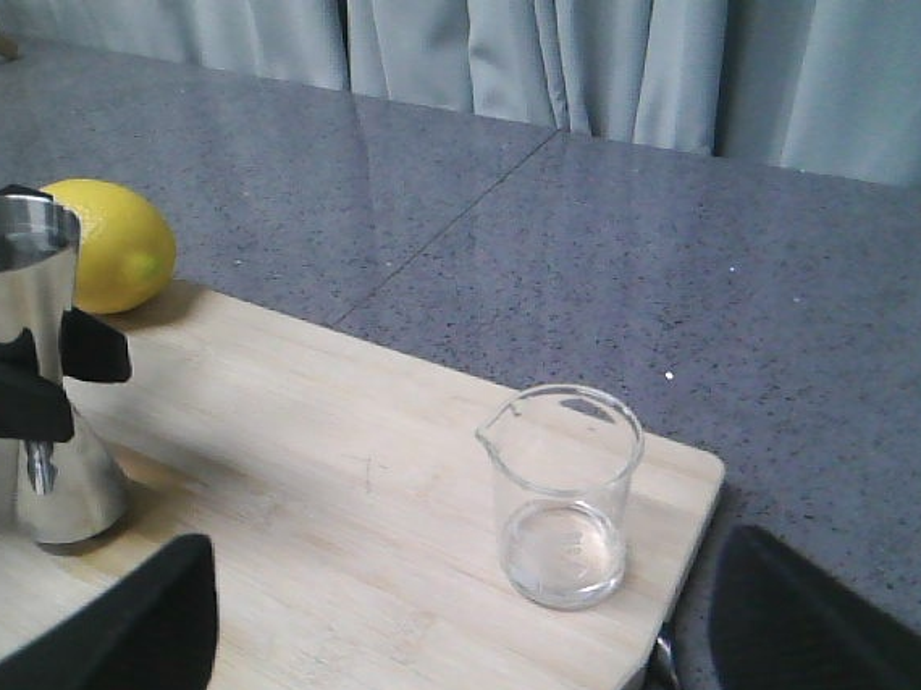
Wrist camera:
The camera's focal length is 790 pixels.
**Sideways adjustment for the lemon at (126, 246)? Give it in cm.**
left 16.1cm

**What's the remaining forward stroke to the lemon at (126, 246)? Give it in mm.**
276mm

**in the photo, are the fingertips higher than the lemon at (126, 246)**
no

